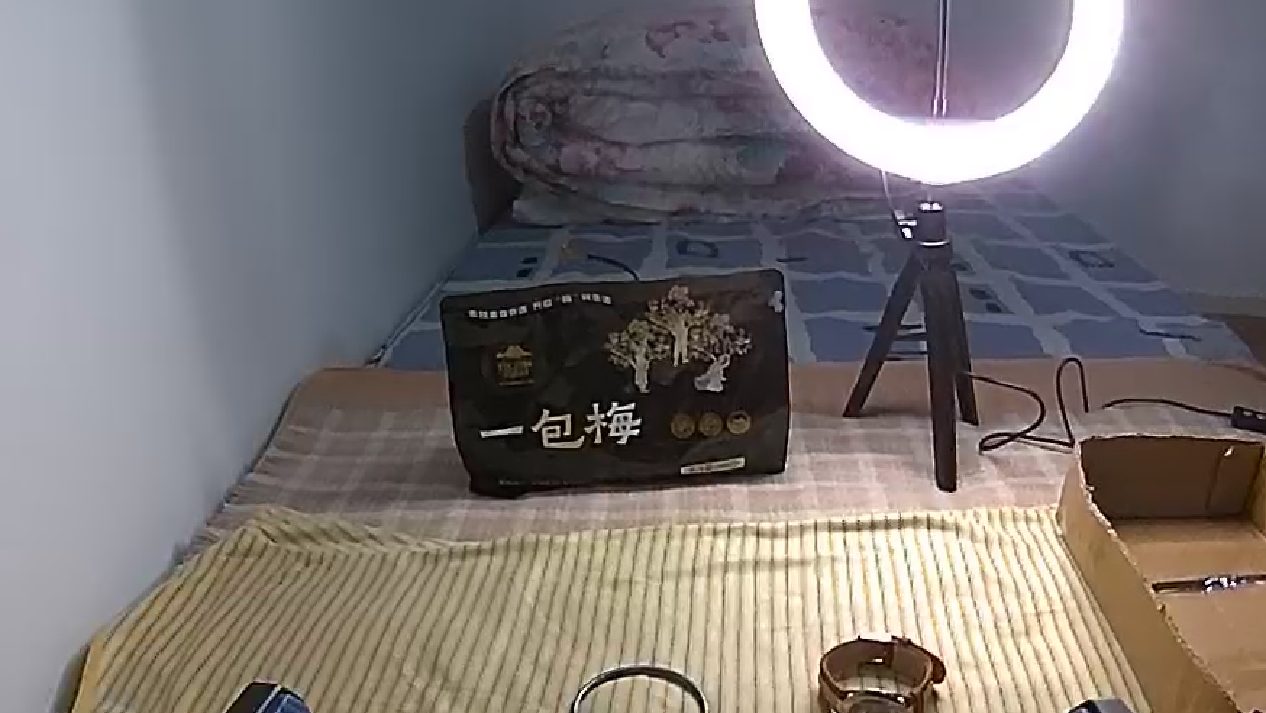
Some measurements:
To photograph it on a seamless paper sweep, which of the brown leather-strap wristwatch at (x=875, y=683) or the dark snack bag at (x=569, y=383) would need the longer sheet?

the dark snack bag

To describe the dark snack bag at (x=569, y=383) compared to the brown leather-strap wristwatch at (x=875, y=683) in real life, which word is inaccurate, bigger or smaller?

smaller

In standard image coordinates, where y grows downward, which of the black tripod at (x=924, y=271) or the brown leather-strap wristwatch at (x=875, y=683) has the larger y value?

the brown leather-strap wristwatch

